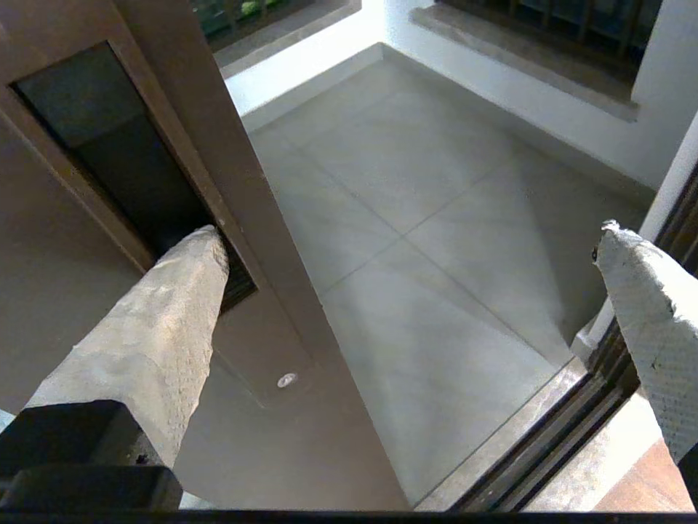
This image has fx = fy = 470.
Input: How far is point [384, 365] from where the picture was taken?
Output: The estimated depth of point [384, 365] from the camera is 1.17 meters.
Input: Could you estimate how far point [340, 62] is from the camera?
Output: Along the camera's viewing axis, point [340, 62] is 1.79 meters out.
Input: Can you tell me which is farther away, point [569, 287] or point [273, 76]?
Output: Comparing point [273, 76] and point [569, 287], the more distant object is point [273, 76].
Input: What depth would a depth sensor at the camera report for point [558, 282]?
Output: Point [558, 282] lies at roughly 1.23 meters from the camera.
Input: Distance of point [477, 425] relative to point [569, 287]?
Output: The distance of point [569, 287] from point [477, 425] is about 0.45 meters.
